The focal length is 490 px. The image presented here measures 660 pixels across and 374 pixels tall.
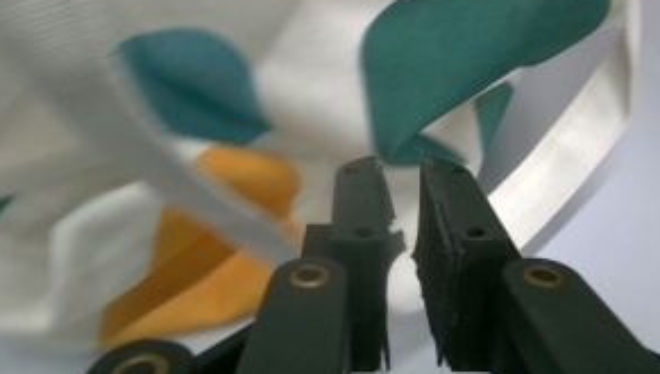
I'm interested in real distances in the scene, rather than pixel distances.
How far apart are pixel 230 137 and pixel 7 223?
72 millimetres

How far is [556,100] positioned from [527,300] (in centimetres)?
22.1

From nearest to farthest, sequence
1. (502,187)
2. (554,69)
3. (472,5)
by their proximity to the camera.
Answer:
(472,5) → (502,187) → (554,69)

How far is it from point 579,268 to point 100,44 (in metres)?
0.20

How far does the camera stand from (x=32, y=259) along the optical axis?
153 mm

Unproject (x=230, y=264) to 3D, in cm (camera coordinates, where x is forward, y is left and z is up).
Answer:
(17.2, 3.4, -2.6)

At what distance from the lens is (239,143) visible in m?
0.16

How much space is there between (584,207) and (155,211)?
18.5cm

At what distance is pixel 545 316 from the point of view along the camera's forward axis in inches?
2.35

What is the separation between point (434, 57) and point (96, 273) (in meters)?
0.11

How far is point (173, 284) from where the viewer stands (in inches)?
6.32

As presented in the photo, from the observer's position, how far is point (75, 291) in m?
0.14

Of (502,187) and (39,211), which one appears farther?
(502,187)

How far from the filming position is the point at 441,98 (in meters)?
0.15

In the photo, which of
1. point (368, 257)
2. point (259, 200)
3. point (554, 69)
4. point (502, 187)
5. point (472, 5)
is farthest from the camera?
point (554, 69)

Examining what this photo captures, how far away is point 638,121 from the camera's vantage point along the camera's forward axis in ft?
0.83

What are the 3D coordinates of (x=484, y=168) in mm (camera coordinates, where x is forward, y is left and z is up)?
(227, -72, 9)

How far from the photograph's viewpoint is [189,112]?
155 millimetres

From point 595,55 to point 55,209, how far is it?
0.912ft

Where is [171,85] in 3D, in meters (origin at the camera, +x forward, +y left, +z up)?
(0.151, 0.048, 0.031)

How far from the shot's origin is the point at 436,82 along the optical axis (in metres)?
0.15

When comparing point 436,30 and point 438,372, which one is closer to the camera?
point 436,30

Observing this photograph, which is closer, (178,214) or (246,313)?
(178,214)
